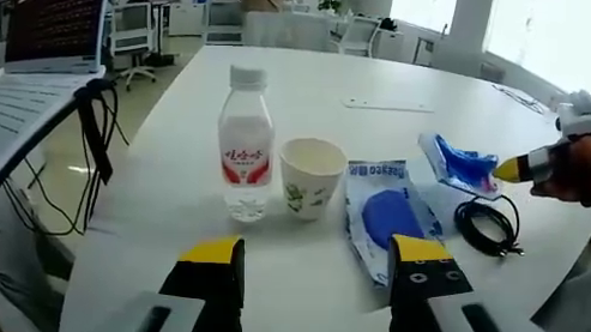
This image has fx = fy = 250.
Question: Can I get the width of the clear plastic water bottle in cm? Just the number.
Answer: 4.8

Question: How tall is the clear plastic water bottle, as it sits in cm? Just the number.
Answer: 17.0

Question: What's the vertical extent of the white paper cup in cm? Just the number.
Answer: 8.1

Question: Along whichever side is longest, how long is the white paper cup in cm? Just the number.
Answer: 8.9

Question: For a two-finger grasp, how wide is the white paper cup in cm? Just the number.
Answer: 6.1

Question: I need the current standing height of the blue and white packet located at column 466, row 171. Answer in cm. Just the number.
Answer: 9.9

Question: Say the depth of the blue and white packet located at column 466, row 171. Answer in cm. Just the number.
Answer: 29.7

